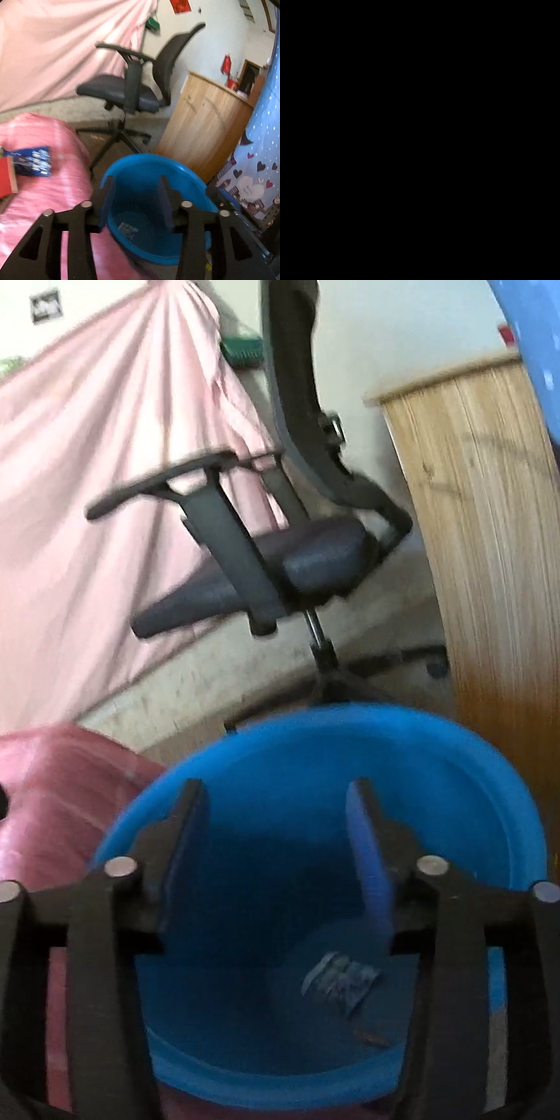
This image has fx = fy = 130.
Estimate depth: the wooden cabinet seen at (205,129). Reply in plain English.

Looks like 57.6 centimetres.

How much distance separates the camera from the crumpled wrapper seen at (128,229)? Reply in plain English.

Looks like 35.3 centimetres.

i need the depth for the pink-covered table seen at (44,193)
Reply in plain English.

Depth: 12.4 centimetres.

